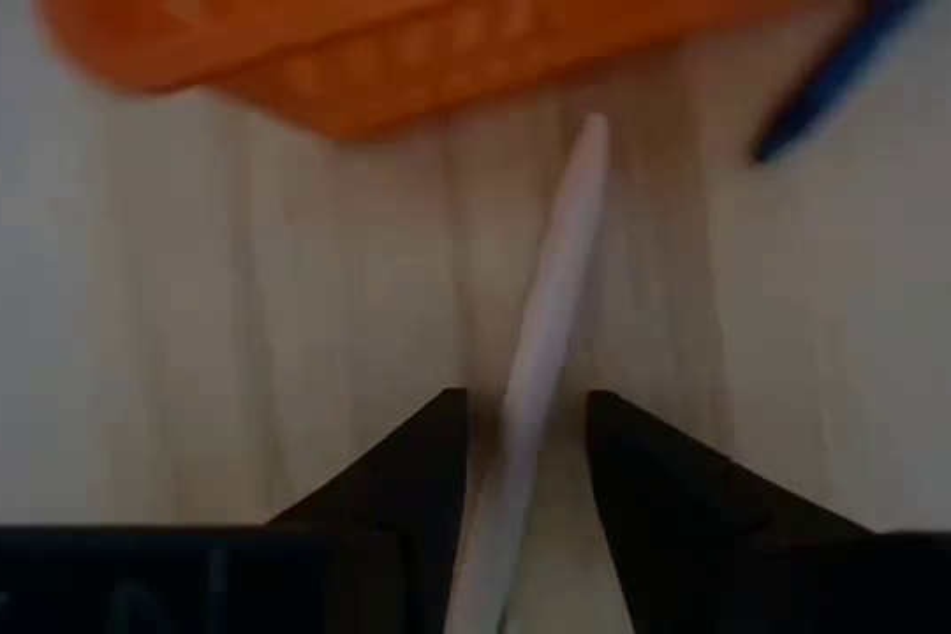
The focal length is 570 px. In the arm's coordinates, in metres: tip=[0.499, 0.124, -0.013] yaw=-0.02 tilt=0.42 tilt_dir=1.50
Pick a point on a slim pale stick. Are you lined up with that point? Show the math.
Slim pale stick: pixel (538, 360)
Where the gripper would land: (537, 421)
Offset right in the image: about -0.001 m
Offset up in the image: about 0.012 m
Image right, in the arm's axes = (cos(yaw), sin(yaw)) = (cos(-0.02), sin(-0.02)) = (1.000, -0.020)
Image up, in the arm's axes = (-sin(yaw), cos(yaw)) = (0.020, 1.000)
Move = offset right * image right + offset up * image up = -0.001 * (1.000, -0.020) + 0.012 * (0.020, 1.000) = (-0.001, 0.012) m
Goal = tip + move = (0.499, 0.124) + (-0.001, 0.012) = (0.498, 0.136) m
Length of the move = sqrt((-0.001)^2 + 0.012^2) = 0.012 m
Lined up (within 0.02 m)? 0.012 < 0.02, so yes
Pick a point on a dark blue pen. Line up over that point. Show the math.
Dark blue pen: pixel (833, 80)
Where the gripper would land: (537, 421)
Offset right in the image: about 0.052 m
Offset up in the image: about 0.061 m
Image right, in the arm's axes = (cos(yaw), sin(yaw)) = (cos(-0.02), sin(-0.02)) = (1.000, -0.020)
Image up, in the arm's axes = (-sin(yaw), cos(yaw)) = (0.020, 1.000)
Move = offset right * image right + offset up * image up = 0.052 * (1.000, -0.020) + 0.061 * (0.020, 1.000) = (0.053, 0.060) m
Goal = tip + move = (0.499, 0.124) + (0.053, 0.060) = (0.552, 0.184) m
Length of the move = sqrt(0.053^2 + 0.060^2) = 0.080 m
Already lined up (within 0.02 m)? 0.080 >= 0.02, so no
